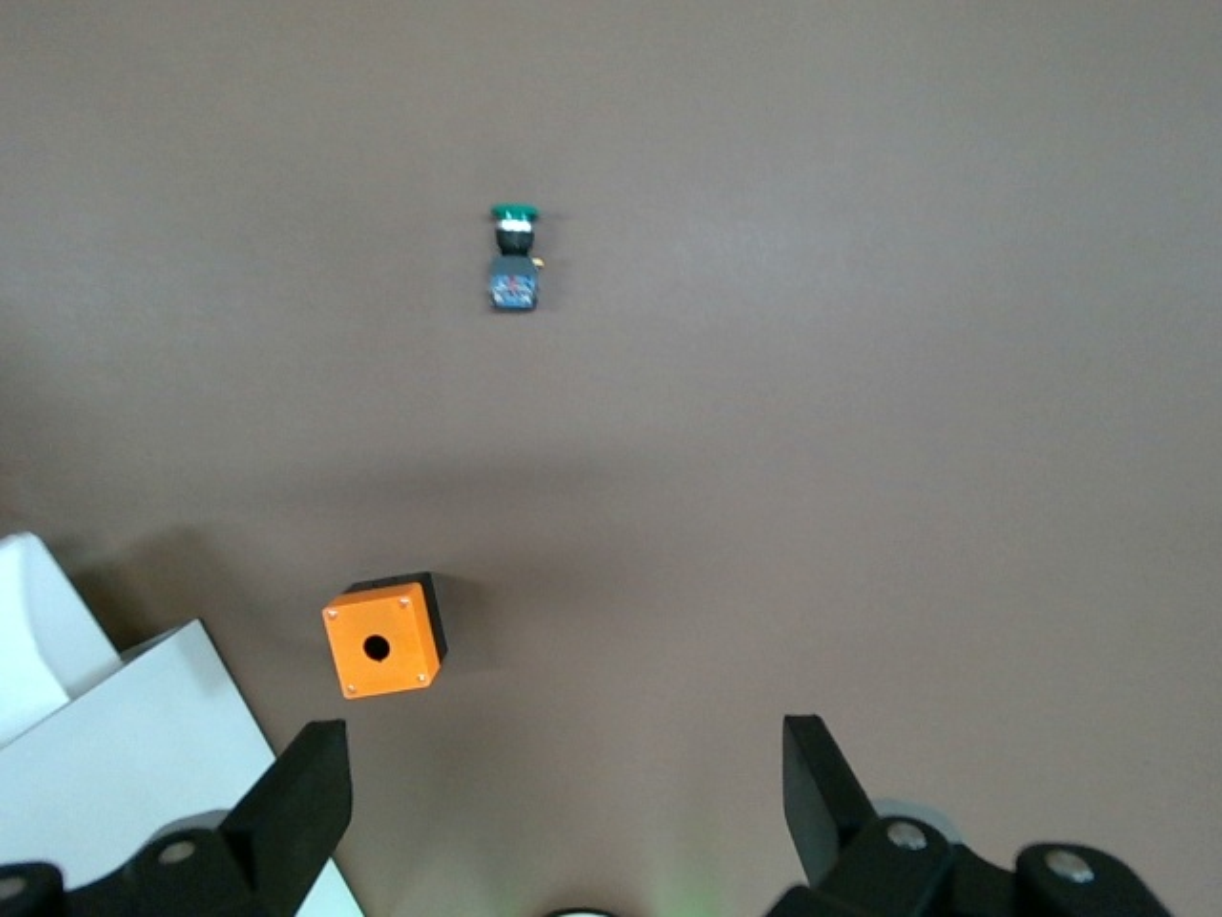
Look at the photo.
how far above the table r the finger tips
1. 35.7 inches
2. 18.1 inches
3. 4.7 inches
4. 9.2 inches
2
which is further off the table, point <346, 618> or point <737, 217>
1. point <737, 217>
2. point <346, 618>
2
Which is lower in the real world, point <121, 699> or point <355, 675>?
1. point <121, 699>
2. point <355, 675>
2
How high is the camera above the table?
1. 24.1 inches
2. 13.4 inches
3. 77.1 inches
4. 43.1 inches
1
